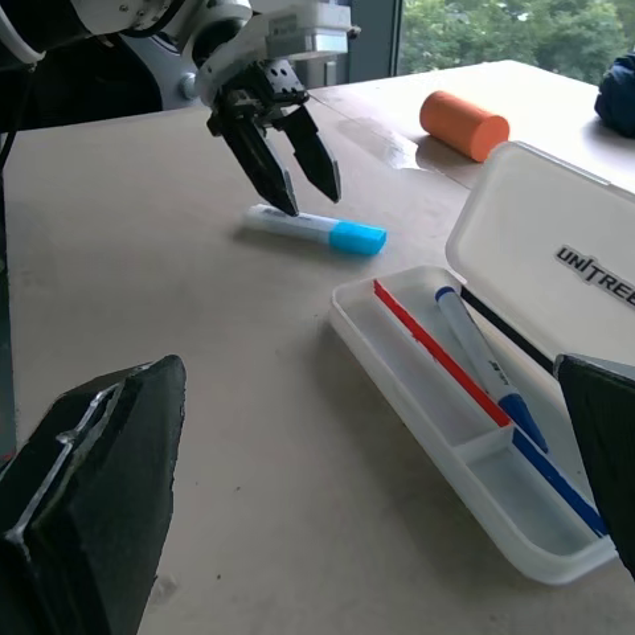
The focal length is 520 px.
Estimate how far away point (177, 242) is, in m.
0.41
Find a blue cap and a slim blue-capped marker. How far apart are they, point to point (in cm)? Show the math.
Blue cap: at (348, 237), depth ~ 38.2 cm
Slim blue-capped marker: at (492, 377), depth ~ 27.9 cm
Difference across the image ~ 11.5 cm
Depth difference = 38.2 - 27.9 = 10.3 cm
Straight-line distance = sqrt(difference across the image**2 + depth difference**2) = sqrt(11.5**2 + 10.3**2) = 15.4 cm
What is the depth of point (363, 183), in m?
0.48
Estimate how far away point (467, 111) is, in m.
0.51
